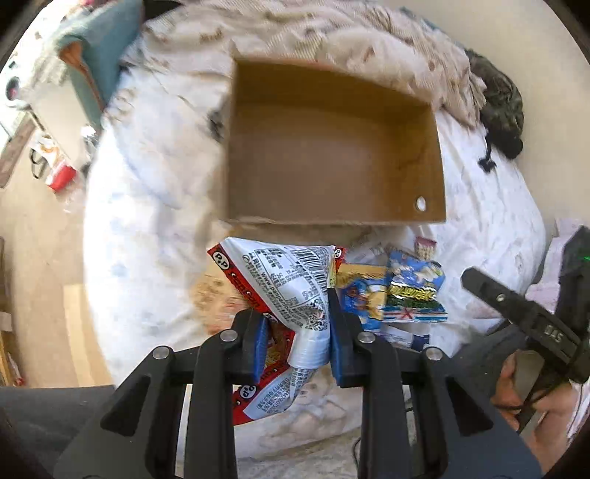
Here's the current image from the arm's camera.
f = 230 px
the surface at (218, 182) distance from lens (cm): 30
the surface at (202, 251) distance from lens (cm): 27
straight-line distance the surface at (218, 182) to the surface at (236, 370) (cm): 28
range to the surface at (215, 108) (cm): 36
